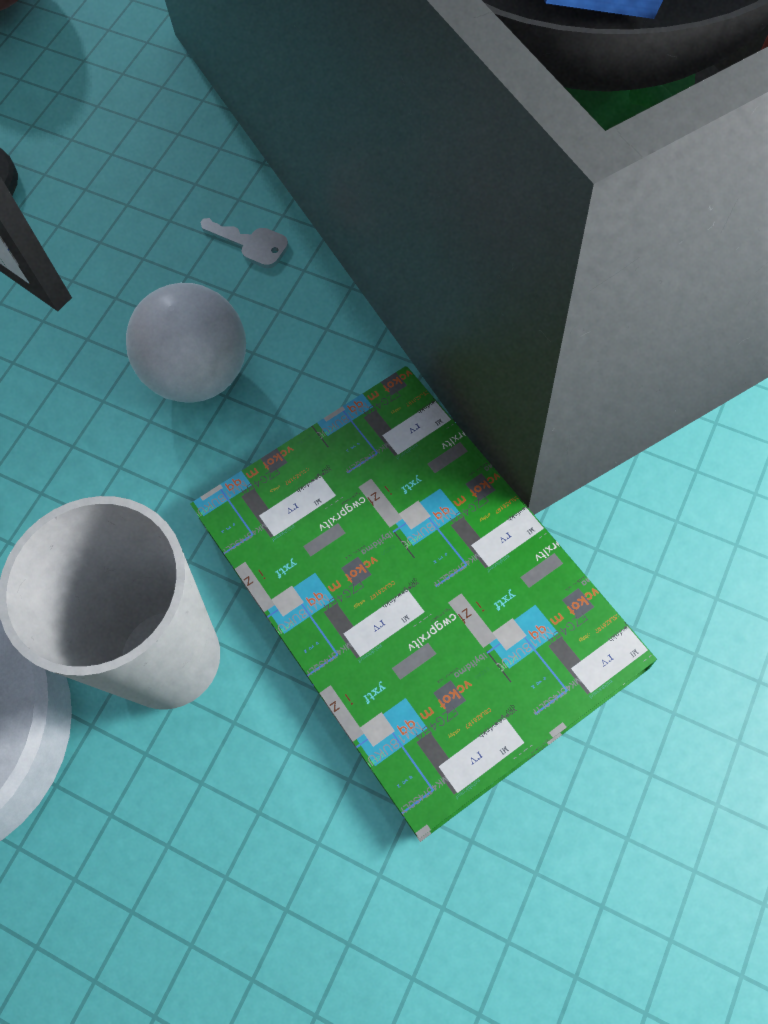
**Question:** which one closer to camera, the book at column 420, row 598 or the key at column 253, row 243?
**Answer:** book

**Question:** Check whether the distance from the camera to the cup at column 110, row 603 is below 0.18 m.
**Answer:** no

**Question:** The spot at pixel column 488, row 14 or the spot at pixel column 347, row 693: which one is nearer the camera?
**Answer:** spot at pixel column 488, row 14

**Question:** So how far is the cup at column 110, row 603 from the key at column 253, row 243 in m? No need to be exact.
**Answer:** 0.22

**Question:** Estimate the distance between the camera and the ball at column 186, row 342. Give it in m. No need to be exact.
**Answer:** 0.43

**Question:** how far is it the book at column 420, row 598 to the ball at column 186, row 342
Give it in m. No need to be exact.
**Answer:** 0.16

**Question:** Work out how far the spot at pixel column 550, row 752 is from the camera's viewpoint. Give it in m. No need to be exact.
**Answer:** 0.40

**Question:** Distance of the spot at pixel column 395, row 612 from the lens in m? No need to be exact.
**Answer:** 0.41

